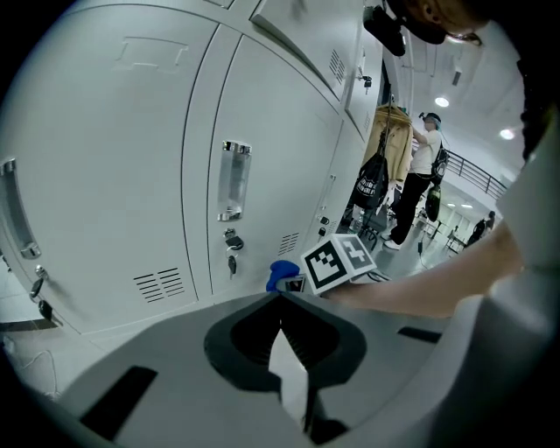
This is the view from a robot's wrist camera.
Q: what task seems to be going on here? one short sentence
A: Someone seems to be working at a locker with a hand-held gripper.
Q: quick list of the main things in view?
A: lockers, keys, marker cube, hanging clothes, people, railing
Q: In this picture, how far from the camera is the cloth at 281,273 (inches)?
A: 10.5 inches
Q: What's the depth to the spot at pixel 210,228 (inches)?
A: 6.8 inches
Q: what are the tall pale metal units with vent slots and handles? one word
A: Lockers
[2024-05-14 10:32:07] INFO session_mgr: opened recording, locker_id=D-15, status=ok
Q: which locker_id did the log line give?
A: D-15
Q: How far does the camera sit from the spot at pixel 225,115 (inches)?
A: 4.6 inches
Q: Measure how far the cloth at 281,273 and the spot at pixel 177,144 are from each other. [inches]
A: 10.6 inches
